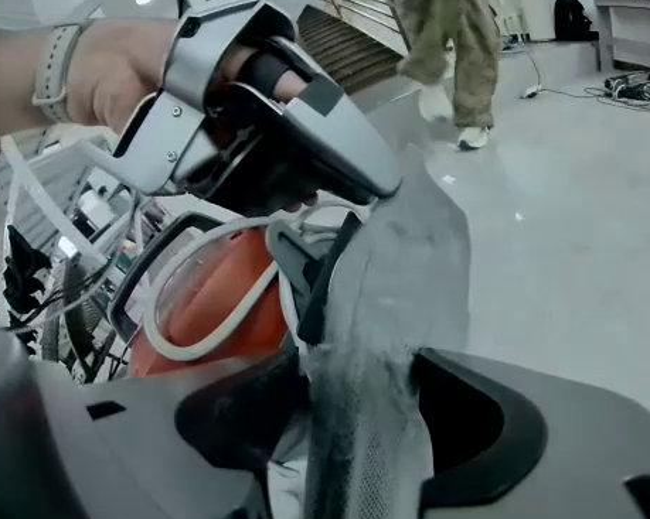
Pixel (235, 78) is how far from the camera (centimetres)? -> Roughly 9.7 cm from the viewpoint.
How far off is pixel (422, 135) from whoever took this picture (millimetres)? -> Somewhere near 1010 mm.
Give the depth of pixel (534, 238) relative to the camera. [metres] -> Pixel (534, 238) sits about 0.388 m away.
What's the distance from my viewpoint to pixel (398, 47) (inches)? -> 81.8 in from the camera.
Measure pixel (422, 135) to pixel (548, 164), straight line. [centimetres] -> It's about 70.1 cm.
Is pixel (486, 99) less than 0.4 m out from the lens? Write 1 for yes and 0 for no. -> 0
